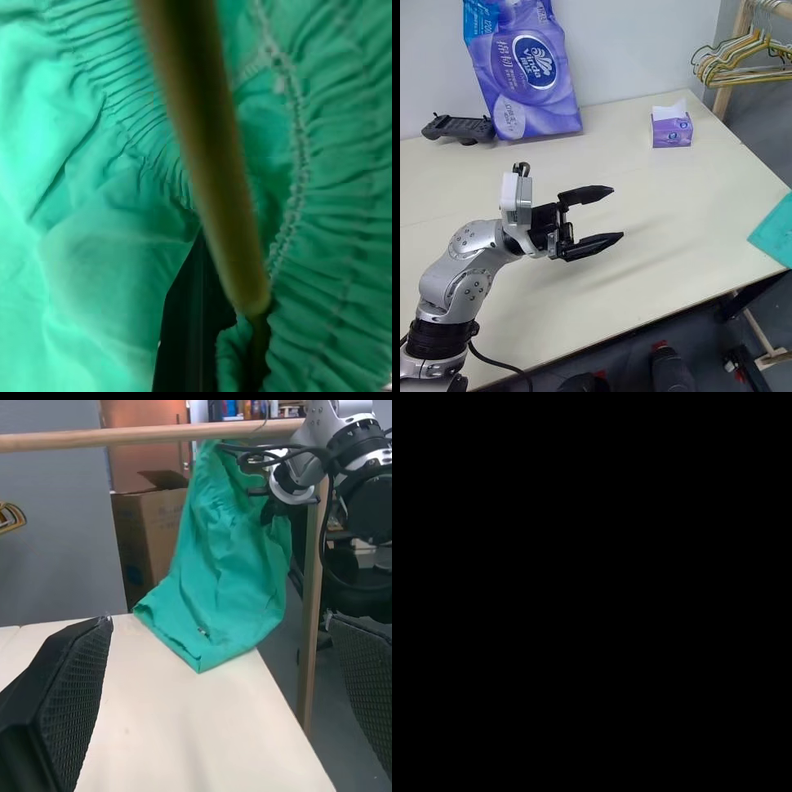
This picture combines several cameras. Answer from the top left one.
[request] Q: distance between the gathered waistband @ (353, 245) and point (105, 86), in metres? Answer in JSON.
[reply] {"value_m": 0.09}
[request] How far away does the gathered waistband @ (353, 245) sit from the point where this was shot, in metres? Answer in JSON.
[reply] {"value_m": 0.08}
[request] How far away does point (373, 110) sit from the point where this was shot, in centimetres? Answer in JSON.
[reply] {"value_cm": 9}
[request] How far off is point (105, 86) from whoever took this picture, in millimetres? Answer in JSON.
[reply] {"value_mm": 104}
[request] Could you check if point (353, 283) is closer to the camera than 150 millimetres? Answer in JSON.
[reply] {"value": true}
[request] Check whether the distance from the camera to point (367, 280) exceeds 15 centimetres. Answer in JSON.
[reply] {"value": false}
